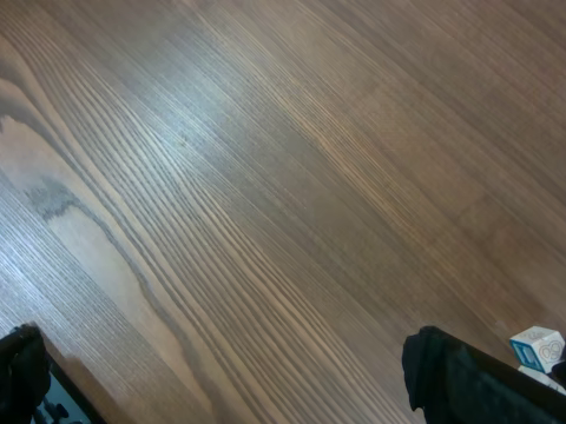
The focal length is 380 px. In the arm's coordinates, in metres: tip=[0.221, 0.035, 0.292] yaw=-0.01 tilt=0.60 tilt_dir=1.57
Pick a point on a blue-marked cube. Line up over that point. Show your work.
Blue-marked cube: pixel (537, 346)
Going straight down, the gripper lands at: (232, 287)
Gap right in the image: about 0.288 m
Gap up in the image: about -0.050 m
Image right, in the arm's axes = (cos(yaw), sin(yaw)) = (cos(-0.01), sin(-0.01)) = (1.000, -0.010)
Image up, in the arm's axes = (-sin(yaw), cos(yaw)) = (0.010, 1.000)
Move = gap right * image right + gap up * image up = 0.288 * (1.000, -0.010) + (-0.050) * (0.010, 1.000) = (0.287, -0.053) m
Goal = tip + move = (0.221, 0.035) + (0.287, -0.053) = (0.508, -0.018) m
Distance to move = sqrt(0.287^2 + (-0.053)^2) = 0.292 m
Already lined up (within 0.02 m)? 0.292 >= 0.02, so no
